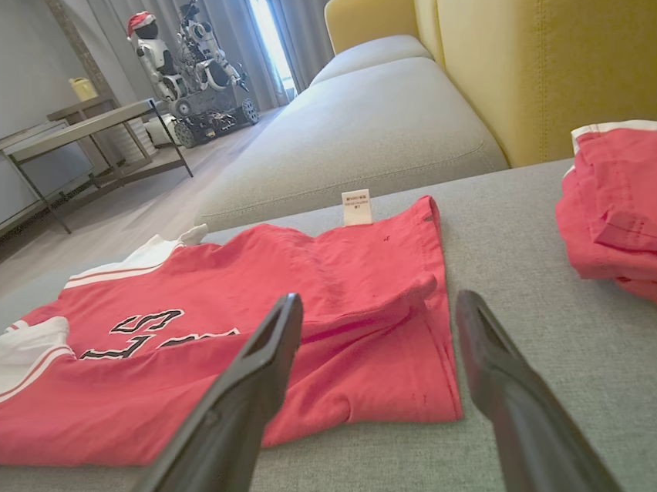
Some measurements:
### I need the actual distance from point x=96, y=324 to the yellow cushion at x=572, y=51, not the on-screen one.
0.58 m

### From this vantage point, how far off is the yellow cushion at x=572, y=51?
0.43 m

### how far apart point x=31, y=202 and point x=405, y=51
2.25 m

